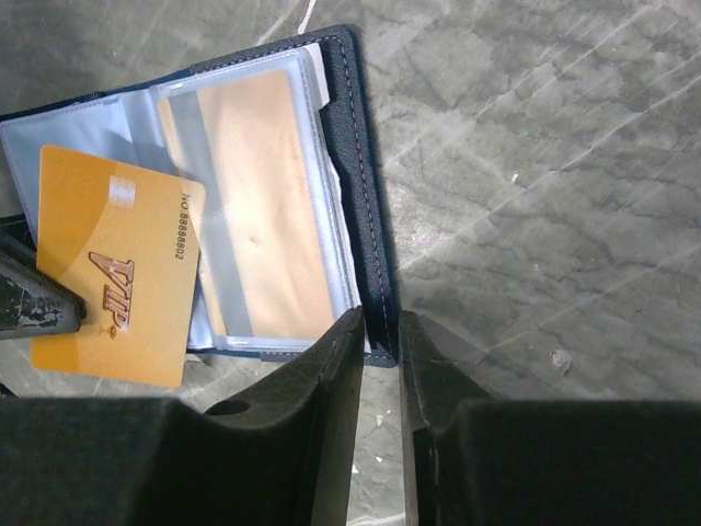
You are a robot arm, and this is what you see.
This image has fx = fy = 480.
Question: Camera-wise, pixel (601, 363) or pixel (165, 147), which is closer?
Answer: pixel (601, 363)

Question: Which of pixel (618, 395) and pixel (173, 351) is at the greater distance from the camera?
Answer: pixel (173, 351)

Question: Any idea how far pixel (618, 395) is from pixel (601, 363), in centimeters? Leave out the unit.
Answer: 1.0

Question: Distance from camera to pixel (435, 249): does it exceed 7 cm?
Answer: yes

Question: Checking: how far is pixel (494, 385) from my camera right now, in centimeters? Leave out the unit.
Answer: 14.3

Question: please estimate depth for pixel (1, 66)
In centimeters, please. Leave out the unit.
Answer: 21.2

